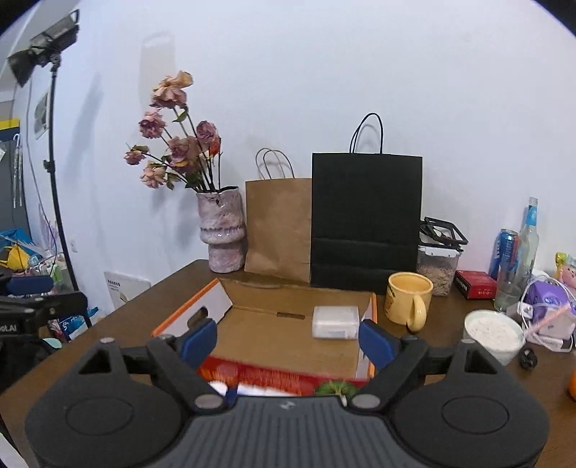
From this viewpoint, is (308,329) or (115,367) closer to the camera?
(115,367)

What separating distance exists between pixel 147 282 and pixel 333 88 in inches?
42.35

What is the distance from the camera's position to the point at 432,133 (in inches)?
21.46

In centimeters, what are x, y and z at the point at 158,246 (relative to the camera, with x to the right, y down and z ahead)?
(-53.6, -5.2, 100.1)

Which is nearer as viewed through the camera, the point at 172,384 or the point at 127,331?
the point at 172,384

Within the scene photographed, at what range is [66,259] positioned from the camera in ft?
2.436

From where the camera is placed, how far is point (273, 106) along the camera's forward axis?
2.159 feet

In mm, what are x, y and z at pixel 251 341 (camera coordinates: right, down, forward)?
(-71, 153, 476)

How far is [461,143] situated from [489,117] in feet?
0.388

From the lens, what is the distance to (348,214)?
0.594 m

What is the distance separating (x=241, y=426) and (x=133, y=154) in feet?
2.820

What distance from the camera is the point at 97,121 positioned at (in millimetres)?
909

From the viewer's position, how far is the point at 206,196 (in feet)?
2.256

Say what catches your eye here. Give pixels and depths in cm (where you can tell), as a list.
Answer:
- red box [475, 284]: 54.3 cm
- open cardboard box [259, 317]: 55.1 cm
- white bowl [493, 334]: 34.3 cm
- food container [437, 259]: 55.4 cm
- orange [571, 385]
- yellow mug [408, 296]: 46.7 cm

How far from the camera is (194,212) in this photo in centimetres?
87.8

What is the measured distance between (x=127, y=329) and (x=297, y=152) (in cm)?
61.4

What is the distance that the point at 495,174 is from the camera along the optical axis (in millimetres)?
513

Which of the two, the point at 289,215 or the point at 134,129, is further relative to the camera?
the point at 134,129
